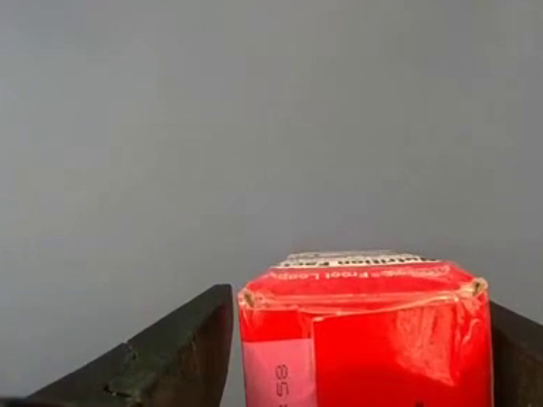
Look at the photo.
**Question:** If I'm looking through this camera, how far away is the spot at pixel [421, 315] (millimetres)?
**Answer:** The depth is 71 millimetres.

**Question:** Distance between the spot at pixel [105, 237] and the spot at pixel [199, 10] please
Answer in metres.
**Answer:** Approximately 0.104 metres.

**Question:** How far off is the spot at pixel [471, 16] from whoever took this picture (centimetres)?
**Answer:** Somewhere near 19.3 centimetres.

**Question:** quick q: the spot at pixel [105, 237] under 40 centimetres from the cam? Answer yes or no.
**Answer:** yes

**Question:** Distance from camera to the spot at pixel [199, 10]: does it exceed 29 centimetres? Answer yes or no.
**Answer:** no

